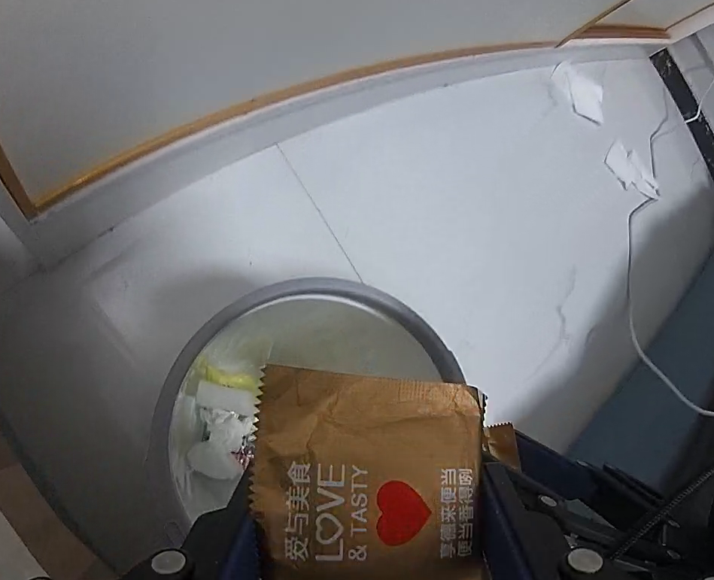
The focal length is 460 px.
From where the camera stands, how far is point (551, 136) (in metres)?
0.754

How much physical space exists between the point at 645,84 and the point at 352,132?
3.177ft

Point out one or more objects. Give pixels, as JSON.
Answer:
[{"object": "trailing white cable", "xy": [629, 314]}]

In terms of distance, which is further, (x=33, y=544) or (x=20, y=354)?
(x=20, y=354)

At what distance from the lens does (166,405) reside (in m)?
0.232

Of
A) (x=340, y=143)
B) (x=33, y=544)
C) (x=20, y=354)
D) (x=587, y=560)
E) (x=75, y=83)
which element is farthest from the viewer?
(x=340, y=143)

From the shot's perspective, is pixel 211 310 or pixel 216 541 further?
pixel 211 310

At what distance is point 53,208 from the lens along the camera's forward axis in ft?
1.049

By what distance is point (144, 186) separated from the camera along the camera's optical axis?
1.345 ft

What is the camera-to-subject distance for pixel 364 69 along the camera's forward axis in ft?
1.505

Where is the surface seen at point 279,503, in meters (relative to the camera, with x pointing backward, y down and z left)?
(-0.085, 0.043, 0.016)

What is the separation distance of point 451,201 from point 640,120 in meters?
0.709

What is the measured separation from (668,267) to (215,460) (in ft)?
3.118

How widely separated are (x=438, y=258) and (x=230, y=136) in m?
0.305

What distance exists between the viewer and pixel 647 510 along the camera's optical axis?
0.546 ft

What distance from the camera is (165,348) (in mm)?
447

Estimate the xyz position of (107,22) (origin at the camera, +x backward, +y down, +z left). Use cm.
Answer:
(-19.1, -14.8, 13.1)

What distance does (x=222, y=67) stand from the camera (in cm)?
31.4
